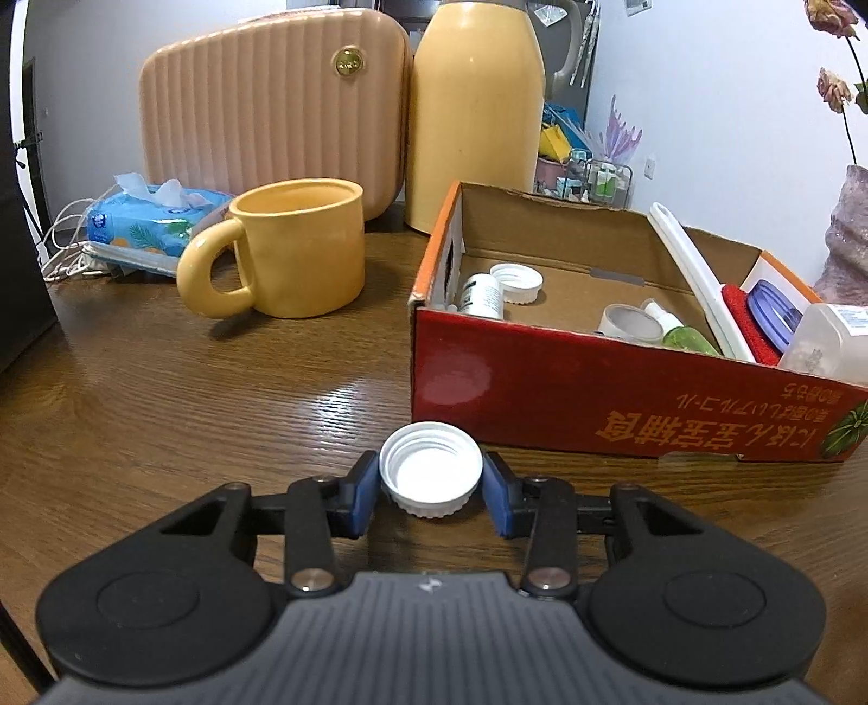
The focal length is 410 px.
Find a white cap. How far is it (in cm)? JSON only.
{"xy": [431, 470], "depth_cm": 15.4}
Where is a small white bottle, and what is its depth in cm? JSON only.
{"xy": [482, 296], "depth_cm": 24.4}
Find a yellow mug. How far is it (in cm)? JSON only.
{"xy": [293, 255], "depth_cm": 23.9}
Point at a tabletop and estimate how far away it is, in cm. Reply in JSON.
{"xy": [163, 407], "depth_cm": 19.2}
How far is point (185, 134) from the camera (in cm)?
32.3
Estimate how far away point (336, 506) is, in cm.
10.0
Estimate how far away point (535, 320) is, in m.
0.28
